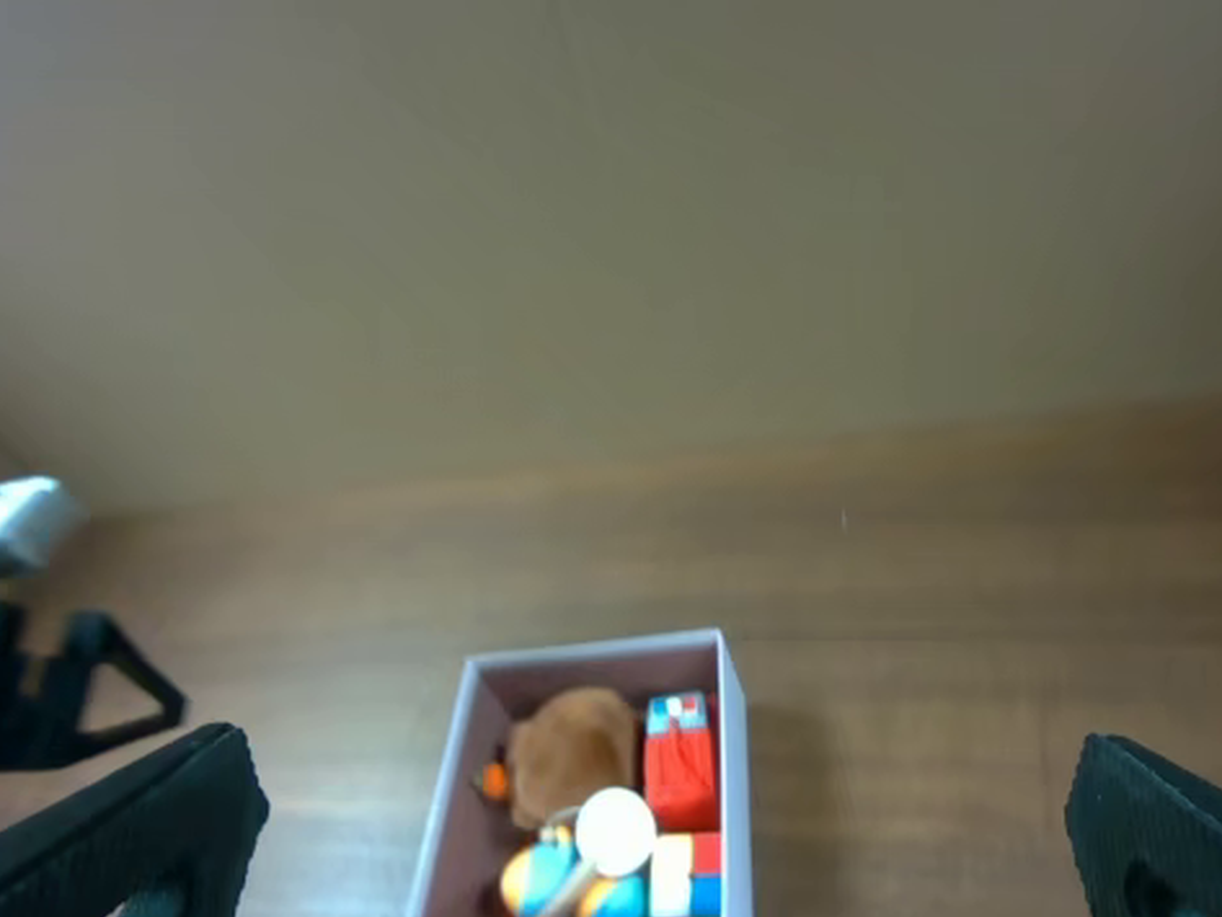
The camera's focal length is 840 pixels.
the brown plush how wide
=> Approx. 94 mm.
Guess how far the brown plush is from the lens.
=> Approx. 549 mm.
